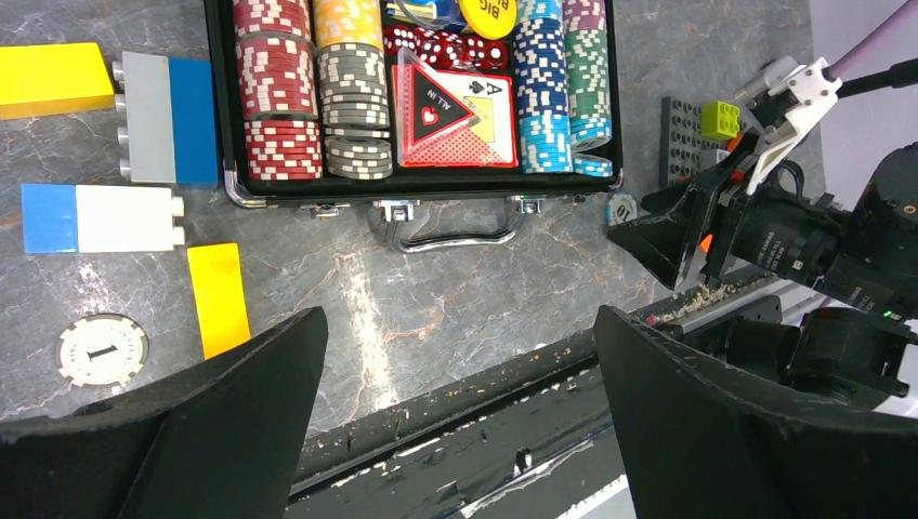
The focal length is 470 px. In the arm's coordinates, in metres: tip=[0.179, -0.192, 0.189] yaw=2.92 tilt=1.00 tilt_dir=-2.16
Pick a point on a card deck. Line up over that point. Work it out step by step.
Card deck: at (487, 130)
Spot straight below the gripper: (327, 296)
Gap right in the image ~ 0.102 m
Gap up in the image ~ 0.115 m
Image right, in the arm's axes = (cos(yaw), sin(yaw)) = (cos(2.92), sin(2.92)) = (-0.976, 0.220)
Image up, in the arm's axes = (-sin(yaw), cos(yaw)) = (-0.220, -0.976)
Move = gap right * image right + gap up * image up = 0.102 * (-0.976, 0.220) + 0.115 * (-0.220, -0.976) = (-0.125, -0.090) m
Goal = tip + move = (0.179, -0.192) + (-0.125, -0.090) = (0.054, -0.282) m
Distance to move = sqrt((-0.125)**2 + (-0.090)**2) = 0.154 m
Lined up already (within 0.02 m)? 0.154 >= 0.02, so no
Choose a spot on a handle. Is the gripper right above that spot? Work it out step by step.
Handle: at (457, 241)
Spot straight below the gripper: (327, 296)
Gap right in the image ~ 0.091 m
Gap up in the image ~ 0.038 m
Image right, in the arm's axes = (cos(yaw), sin(yaw)) = (cos(2.92), sin(2.92)) = (-0.976, 0.220)
Image up, in the arm's axes = (-sin(yaw), cos(yaw)) = (-0.220, -0.976)
Move = gap right * image right + gap up * image up = 0.091 * (-0.976, 0.220) + 0.038 * (-0.220, -0.976) = (-0.097, -0.017) m
Goal = tip + move = (0.179, -0.192) + (-0.097, -0.017) = (0.082, -0.209) m
Distance to move = sqrt((-0.097)**2 + (-0.017)**2) = 0.098 m
Lined up (within 0.02 m)? 0.098 >= 0.02, so no
